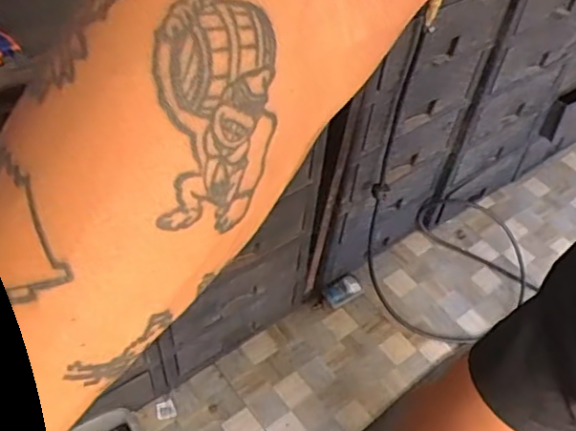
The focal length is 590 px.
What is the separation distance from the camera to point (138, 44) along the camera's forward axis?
0.138m

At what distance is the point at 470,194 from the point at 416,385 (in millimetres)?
601

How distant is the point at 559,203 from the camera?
1.804 metres

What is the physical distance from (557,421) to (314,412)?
0.885m

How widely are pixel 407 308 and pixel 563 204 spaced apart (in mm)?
691

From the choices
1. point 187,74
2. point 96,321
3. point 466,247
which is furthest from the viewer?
point 466,247

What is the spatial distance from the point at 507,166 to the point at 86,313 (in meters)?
1.732

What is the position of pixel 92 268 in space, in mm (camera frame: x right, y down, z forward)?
(-51, 14, 158)

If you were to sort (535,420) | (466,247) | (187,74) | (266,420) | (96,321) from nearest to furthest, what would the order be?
(187,74) < (96,321) < (535,420) < (266,420) < (466,247)

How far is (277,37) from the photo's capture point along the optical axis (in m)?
0.146

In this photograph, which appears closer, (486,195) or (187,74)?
(187,74)

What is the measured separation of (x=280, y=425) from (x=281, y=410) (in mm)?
34

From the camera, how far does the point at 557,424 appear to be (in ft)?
1.523

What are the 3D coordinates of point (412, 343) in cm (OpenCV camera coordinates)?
(30.3, 31.4, 143.0)

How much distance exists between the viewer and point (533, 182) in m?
1.880

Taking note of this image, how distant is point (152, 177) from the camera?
149 mm

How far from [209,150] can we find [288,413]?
1218 millimetres

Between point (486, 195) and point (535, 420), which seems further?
point (486, 195)

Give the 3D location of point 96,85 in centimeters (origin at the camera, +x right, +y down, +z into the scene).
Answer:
(-4.5, -3.1, 14.3)

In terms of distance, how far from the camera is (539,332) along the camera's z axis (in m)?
0.472

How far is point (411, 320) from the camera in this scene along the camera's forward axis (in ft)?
4.837

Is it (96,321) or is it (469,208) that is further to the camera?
(469,208)

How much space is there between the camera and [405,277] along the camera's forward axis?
155.7 centimetres
